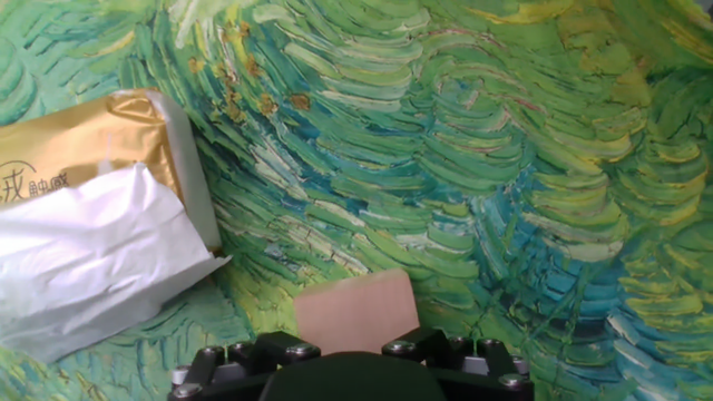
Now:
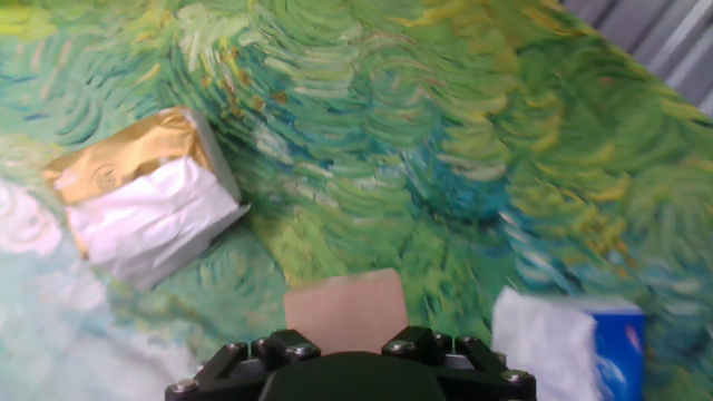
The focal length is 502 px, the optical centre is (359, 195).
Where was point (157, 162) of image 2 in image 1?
[94, 167]
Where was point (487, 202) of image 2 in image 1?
[590, 296]
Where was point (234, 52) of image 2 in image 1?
[244, 30]
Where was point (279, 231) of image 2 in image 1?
[272, 301]
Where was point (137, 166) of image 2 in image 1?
[61, 170]
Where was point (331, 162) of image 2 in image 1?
[364, 203]
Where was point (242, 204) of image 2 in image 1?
[218, 253]
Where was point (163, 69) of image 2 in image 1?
[138, 41]
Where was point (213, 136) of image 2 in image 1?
[192, 142]
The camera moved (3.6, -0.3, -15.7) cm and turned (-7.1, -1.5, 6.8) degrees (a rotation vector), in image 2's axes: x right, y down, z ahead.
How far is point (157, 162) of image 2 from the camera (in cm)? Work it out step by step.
Same point in image 1: (94, 167)
Lens distortion: small
With the camera's turn undone = (94, 167) rotated by (7.1, 1.5, -6.8) degrees = (103, 136)
Disparity in x = 103 − 157 = -54 px
Pixels from centre = 103 − 359 = -256 px
Depth = (focal length × move right − pixels from centre × move ahead) / disparity = (502 × 3.6 − (-256) × (-15.7)) / (-54) = (1807.2 − 4019.2) / (-54) = -2212 / (-54) = 41.0 cm
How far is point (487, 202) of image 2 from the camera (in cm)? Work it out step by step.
Same point in image 1: (590, 296)
Lens distortion: small
With the camera's turn undone = (590, 296) rotated by (7.1, 1.5, -6.8) degrees = (609, 205)
Disparity in x = 609 − 487 = 122 px
Pixels from centre = 609 − 359 = 250 px
Depth = (focal length × move right − pixels from centre × move ahead) / disparity = (502 × 3.6 − 250 × (-15.7)) / 122 = (1807.2 − (-3925)) / 122 = 5732.2 / 122 = 47.0 cm
